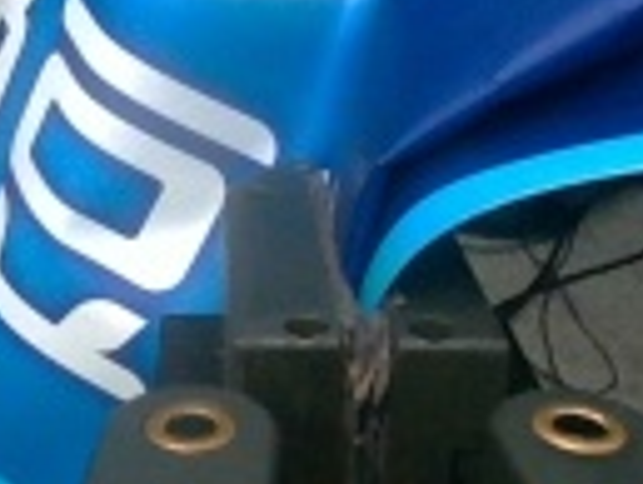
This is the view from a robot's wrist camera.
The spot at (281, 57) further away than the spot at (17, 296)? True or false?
False.

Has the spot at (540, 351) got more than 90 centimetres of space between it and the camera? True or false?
True.

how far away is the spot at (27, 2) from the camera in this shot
12.7 centimetres.

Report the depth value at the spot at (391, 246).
9.1 centimetres.

